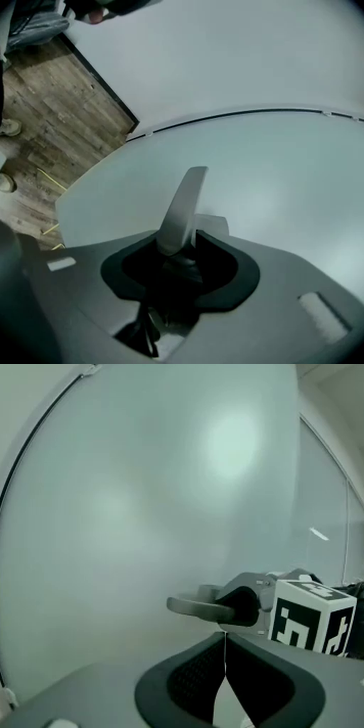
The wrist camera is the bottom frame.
Prompt: I need to know which of the point at (x=300, y=508) and the point at (x=155, y=509) is farther from the camera.
Response: point at (x=300, y=508)

Prompt: How far does the camera sit from the point at (x=117, y=527)? [centimetres] Just the number.
Response: 47.4

Prompt: Is the point at (x=181, y=440) farther from the camera than the point at (x=299, y=455), or is it the other way around?
Response: point at (x=299, y=455)

Prompt: Could you estimate how far the point at (x=216, y=507) is from the camera? [centimetres] Just the number.
Response: 56.1

Prompt: How far off is the point at (x=178, y=531) from whoever took this picture? [centimetres] Just the number.
Response: 52.1

Prompt: distance the point at (x=181, y=440) and the point at (x=300, y=508)
[centimetres] Just the number.
Response: 68.6

